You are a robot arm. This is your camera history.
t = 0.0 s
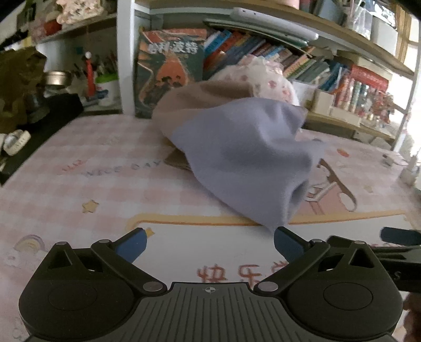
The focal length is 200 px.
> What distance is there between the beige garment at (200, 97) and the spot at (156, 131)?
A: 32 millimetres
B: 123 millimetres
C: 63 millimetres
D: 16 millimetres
B
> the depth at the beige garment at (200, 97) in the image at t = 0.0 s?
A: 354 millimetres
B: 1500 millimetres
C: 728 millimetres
A
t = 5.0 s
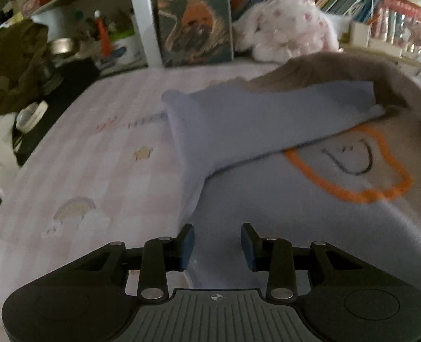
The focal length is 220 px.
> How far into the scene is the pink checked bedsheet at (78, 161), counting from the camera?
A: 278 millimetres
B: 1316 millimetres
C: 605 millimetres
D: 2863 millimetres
A
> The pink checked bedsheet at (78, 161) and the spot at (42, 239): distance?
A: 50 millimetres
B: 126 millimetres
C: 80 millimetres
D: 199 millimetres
B
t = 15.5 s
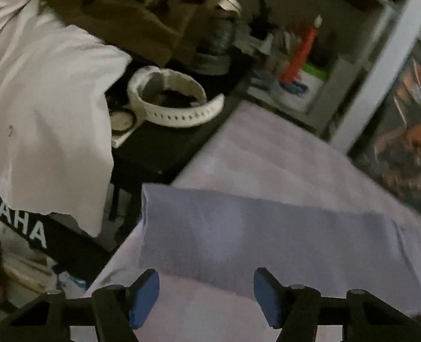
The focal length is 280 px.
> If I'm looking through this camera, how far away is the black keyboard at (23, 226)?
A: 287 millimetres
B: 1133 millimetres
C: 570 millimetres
C
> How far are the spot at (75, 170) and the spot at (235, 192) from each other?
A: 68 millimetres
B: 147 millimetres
B
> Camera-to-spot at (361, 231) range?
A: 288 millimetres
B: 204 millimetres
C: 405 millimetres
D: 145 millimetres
A
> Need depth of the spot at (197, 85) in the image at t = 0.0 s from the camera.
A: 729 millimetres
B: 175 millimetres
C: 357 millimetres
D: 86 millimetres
C
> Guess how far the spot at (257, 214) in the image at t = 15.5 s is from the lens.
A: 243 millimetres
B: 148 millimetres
A
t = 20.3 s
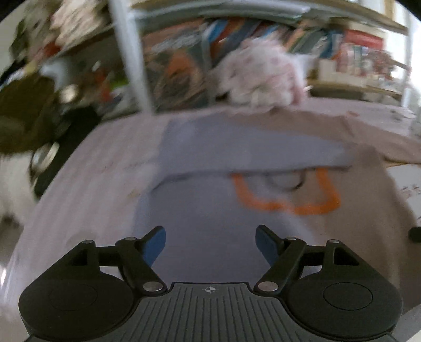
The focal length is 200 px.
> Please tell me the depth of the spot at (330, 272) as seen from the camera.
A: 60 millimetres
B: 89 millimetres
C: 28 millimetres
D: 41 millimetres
A
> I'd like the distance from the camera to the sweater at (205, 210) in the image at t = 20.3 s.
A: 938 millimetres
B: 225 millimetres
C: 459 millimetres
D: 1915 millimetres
B
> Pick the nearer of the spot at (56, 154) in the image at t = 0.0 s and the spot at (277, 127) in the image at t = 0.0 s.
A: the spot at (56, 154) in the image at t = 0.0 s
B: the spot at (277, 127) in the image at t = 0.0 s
B
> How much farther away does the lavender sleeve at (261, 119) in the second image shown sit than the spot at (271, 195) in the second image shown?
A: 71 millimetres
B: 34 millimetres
A
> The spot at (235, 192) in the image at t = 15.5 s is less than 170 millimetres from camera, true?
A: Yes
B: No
B
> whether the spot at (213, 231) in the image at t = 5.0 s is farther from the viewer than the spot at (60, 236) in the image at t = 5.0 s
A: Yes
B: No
B
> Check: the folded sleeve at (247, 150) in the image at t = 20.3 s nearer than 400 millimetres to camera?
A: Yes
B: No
A
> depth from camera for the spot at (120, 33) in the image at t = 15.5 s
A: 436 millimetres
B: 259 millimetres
B
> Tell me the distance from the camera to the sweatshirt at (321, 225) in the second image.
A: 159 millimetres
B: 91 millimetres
A
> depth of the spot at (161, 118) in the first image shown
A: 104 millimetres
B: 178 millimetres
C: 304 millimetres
C
